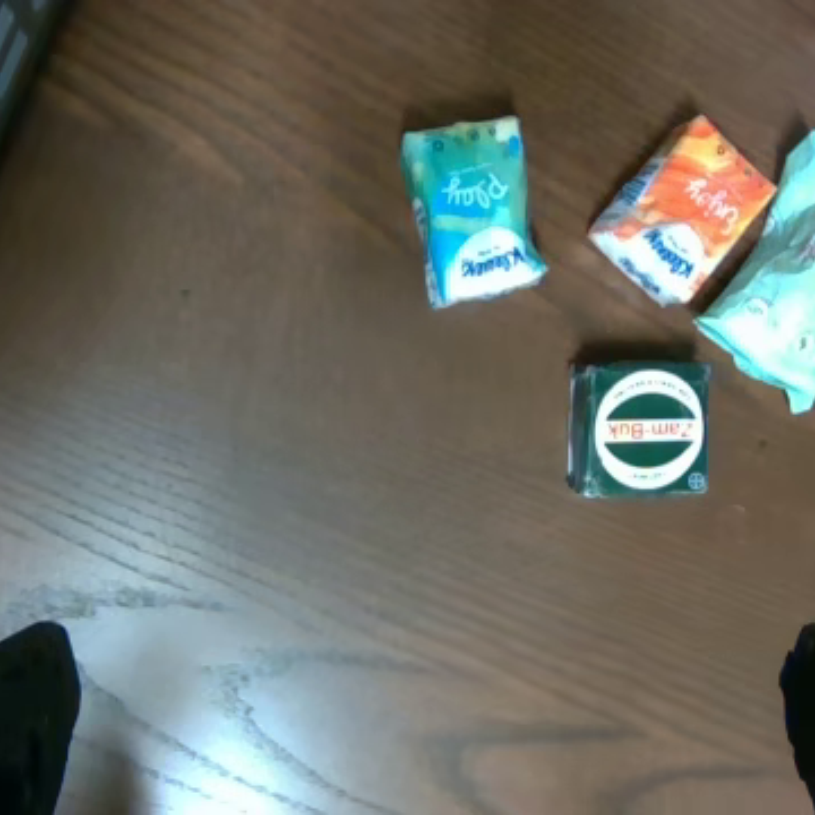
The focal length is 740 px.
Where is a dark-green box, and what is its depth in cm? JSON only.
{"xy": [637, 399], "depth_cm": 34.0}
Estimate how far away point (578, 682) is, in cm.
37.2
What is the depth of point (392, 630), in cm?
35.2
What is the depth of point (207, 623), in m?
0.336
